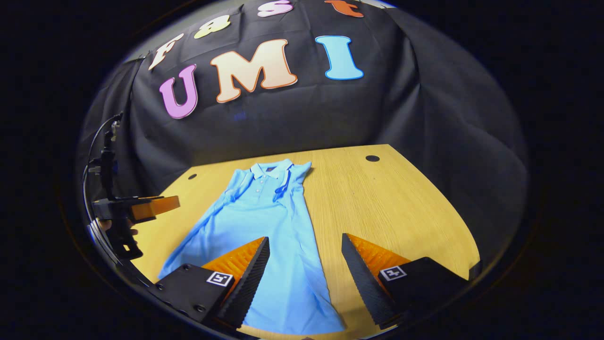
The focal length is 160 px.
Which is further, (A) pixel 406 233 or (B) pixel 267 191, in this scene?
(B) pixel 267 191

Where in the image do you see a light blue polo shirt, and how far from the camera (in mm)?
(264,222), 342 mm

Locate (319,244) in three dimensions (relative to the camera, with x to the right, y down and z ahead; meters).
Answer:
(0.034, 0.162, 0.271)

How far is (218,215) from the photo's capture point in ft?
1.212

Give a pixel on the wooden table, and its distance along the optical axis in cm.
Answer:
(396, 203), 32.7 cm

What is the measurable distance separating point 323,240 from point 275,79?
0.640 meters

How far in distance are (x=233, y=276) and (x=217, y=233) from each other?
0.317m

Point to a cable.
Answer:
(94, 139)

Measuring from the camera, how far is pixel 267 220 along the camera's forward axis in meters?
0.347

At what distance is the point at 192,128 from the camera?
1.806 ft

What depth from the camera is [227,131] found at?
2.006 ft

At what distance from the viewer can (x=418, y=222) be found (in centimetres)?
25.8

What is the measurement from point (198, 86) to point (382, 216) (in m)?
0.876

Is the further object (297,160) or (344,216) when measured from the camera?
(297,160)

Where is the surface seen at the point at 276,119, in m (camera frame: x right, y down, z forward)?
(-0.109, -0.258, 0.592)

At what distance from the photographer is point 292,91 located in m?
0.521

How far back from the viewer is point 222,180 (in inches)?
21.84

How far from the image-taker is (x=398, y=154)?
0.544m

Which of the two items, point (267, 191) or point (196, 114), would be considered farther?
point (196, 114)

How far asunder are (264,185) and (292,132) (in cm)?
30.2
